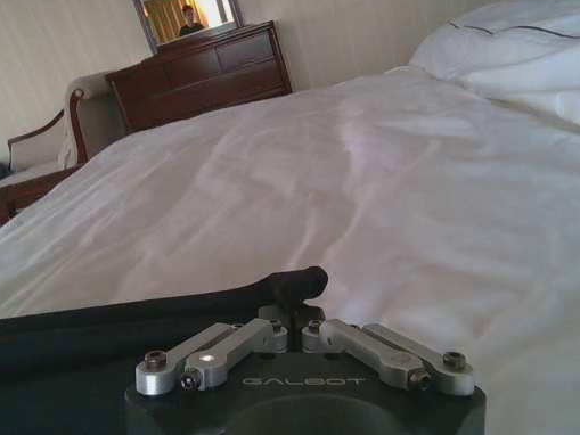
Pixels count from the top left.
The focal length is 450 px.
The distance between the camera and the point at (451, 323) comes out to 30.9 cm.
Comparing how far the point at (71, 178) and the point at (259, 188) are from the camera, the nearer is the point at (259, 188).
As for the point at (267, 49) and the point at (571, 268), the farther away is the point at (267, 49).
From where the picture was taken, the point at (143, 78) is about 287.0 cm away.
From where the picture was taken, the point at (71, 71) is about 328.9 cm away.
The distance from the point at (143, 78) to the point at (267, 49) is 83.9 cm.
